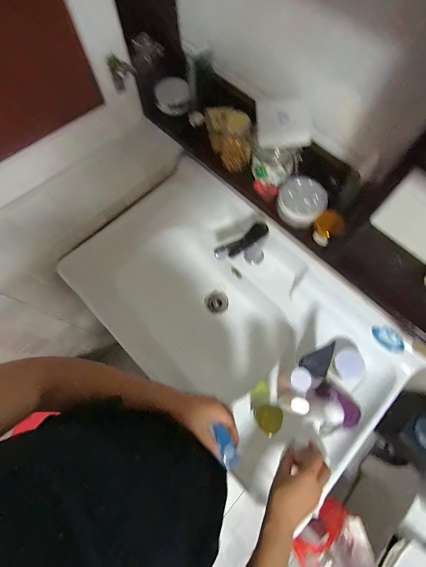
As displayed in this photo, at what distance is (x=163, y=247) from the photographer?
33.39 inches

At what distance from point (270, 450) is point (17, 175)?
28.80 inches

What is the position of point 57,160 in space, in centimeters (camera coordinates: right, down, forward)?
(-28.8, -23.2, 53.6)

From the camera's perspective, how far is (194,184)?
2.617 ft

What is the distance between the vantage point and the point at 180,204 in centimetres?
81.7

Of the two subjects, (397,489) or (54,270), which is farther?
(397,489)

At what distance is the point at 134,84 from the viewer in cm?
50.6

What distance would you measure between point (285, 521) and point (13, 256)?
719 millimetres

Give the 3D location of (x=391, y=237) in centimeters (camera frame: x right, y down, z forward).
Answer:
(28.5, -7.5, 45.0)

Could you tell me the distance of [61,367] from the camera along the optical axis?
41.0cm

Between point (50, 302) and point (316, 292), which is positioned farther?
point (50, 302)

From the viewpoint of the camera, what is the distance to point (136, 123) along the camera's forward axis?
0.579 meters

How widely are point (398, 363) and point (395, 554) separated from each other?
0.654m

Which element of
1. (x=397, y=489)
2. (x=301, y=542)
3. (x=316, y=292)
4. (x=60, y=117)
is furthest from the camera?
(x=397, y=489)

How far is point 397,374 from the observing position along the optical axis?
0.644 metres

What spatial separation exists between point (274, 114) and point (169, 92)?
0.240 meters

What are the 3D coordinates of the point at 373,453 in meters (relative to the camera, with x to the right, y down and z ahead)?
(0.657, 0.689, 1.198)

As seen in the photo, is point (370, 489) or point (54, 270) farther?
point (370, 489)

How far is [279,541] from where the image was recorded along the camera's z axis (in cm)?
43.5

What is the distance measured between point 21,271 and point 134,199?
32.4 cm

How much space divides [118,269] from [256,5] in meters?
0.652

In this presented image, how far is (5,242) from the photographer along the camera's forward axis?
608 millimetres

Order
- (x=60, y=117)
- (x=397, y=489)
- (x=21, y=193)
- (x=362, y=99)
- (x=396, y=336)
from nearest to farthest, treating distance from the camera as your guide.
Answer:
(x=362, y=99) → (x=60, y=117) → (x=21, y=193) → (x=396, y=336) → (x=397, y=489)
